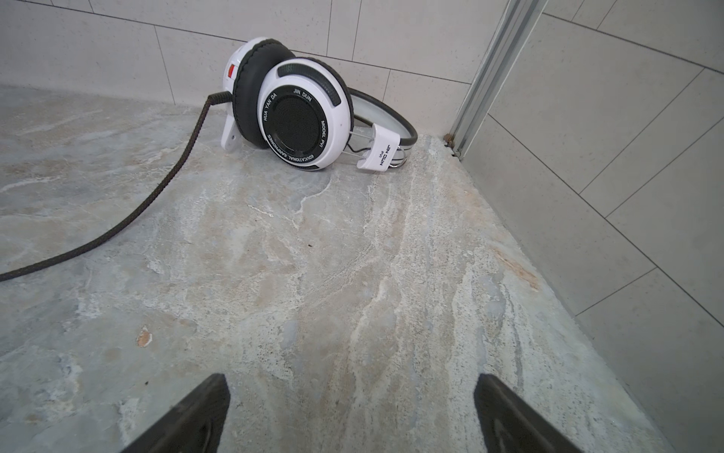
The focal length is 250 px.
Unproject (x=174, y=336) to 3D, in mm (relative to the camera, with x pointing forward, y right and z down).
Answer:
(160, -110, 54)

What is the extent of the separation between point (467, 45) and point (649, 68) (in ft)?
0.700

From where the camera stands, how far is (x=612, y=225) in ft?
0.862

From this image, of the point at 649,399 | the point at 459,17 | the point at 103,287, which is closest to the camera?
the point at 103,287

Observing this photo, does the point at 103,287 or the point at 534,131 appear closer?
the point at 103,287

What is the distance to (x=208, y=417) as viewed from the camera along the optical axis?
0.268 feet

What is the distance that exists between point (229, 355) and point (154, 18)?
38.7 cm

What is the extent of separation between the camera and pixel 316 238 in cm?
23.5

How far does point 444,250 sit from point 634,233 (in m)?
0.181

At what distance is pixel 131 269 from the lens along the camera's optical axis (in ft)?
0.600

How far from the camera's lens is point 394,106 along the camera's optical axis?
426 mm

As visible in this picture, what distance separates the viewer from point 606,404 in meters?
0.187

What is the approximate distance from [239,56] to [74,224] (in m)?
0.194

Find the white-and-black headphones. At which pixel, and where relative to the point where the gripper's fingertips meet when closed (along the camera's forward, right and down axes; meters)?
[302,118], offset (0.150, -0.044, -0.163)

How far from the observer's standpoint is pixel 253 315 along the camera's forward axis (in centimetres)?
17.8

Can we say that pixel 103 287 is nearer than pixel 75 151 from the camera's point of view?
Yes

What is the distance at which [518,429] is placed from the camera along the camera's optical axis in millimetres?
69

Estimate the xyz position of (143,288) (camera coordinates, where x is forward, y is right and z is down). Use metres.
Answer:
(0.176, -0.141, 0.029)
